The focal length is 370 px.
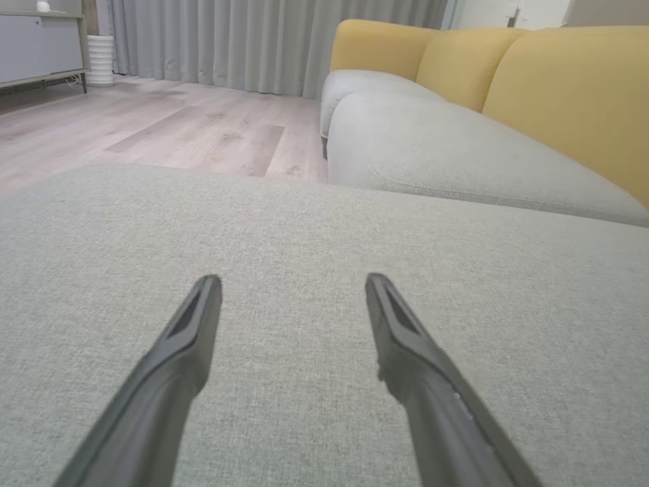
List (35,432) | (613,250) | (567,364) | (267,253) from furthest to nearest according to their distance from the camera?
(613,250), (267,253), (567,364), (35,432)

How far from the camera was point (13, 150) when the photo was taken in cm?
139.4

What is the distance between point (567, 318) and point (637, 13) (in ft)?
5.153

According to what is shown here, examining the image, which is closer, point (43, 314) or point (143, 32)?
point (43, 314)

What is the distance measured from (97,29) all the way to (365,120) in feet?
9.411

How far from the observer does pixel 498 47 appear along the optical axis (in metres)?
1.595

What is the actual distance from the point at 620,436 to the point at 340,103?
1.472 metres

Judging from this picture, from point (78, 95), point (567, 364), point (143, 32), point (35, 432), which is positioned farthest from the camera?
point (143, 32)

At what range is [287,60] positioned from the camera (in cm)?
342.2

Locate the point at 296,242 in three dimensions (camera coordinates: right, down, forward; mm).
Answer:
(-24, -1, 309)

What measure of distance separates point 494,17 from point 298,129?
1.364 m

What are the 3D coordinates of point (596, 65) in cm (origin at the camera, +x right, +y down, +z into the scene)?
(70.0, -46.0, 100.3)

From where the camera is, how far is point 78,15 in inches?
89.64

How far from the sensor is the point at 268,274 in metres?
0.265

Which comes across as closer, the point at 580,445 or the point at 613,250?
the point at 580,445

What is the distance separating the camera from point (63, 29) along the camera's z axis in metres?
2.173

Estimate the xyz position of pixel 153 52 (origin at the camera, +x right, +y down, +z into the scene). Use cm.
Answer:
(-159.8, -179.3, 336.2)

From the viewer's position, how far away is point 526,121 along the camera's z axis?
1.276m

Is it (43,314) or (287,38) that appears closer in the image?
(43,314)

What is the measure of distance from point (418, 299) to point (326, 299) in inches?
2.53

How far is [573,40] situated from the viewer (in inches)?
44.91

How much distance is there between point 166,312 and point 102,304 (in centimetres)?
4.2

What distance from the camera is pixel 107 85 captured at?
2.837 m
